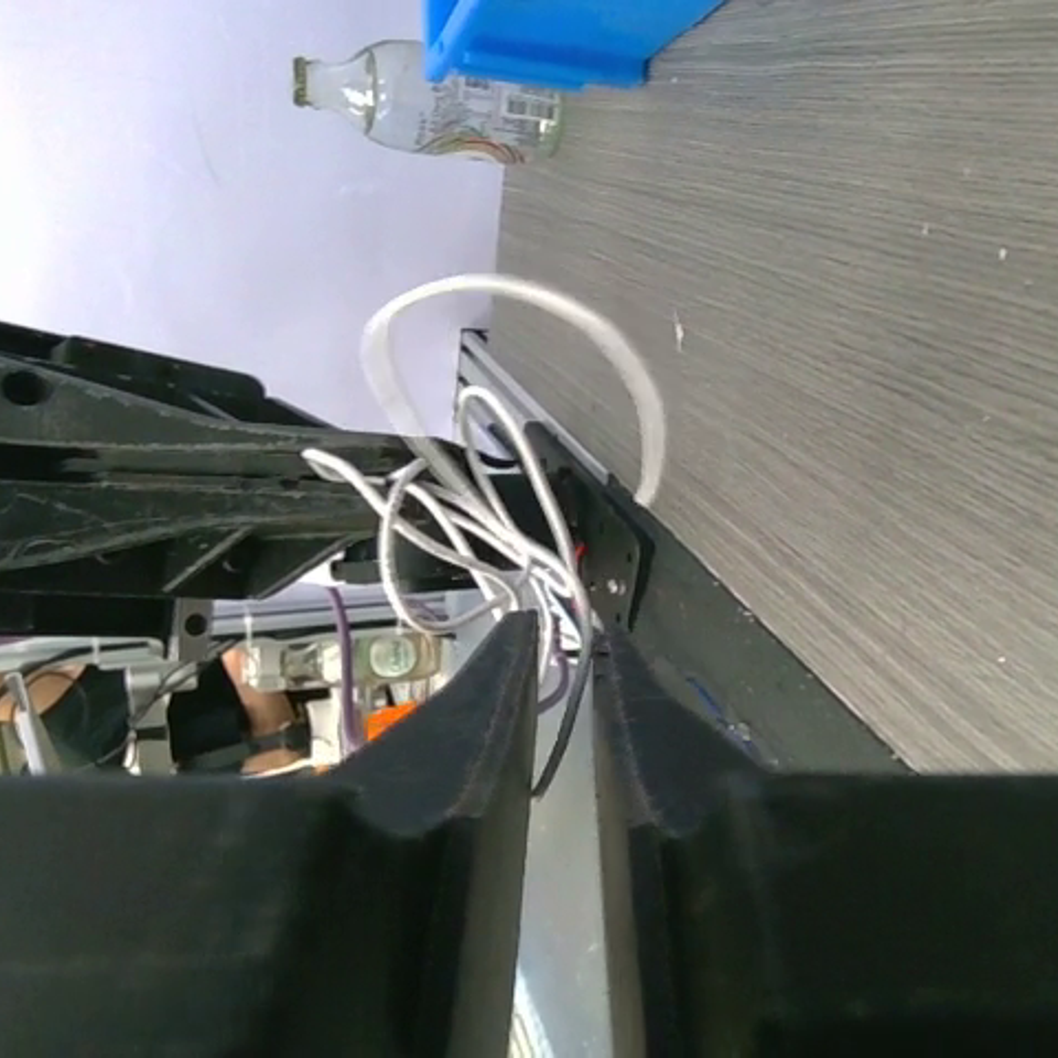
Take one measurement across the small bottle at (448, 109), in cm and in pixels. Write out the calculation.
Actual size ≈ 16.5 cm
Edges: (299, 60), (554, 145)
Size in the image = √((554 - 299)² + (145 - 60)²) = 269 px
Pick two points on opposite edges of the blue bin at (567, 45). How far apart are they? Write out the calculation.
Actual size ≈ 12.0 cm
Edges: (426, 45), (666, 45)
Size in the image = 666 - 426 = 240 px
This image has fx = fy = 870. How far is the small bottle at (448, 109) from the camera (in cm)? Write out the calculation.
Distance = focal length · actual size / size in the image = 870 · 16.5 / 269 = 53.4 cm
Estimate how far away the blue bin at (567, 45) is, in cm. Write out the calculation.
Distance = focal length · actual size / size in the image = 870 · 12.0 / 240 = 43.5 cm
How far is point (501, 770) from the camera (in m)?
0.082
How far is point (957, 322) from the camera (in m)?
0.276
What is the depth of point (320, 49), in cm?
65.6
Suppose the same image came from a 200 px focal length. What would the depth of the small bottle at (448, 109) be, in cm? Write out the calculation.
Distance = focal length · actual size / size in the image = 200 · 16.5 / 269 = 12.3 cm
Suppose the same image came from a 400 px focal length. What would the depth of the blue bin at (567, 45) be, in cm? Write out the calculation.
Distance = focal length · actual size / size in the image = 400 · 12.0 / 240 = 20.0 cm
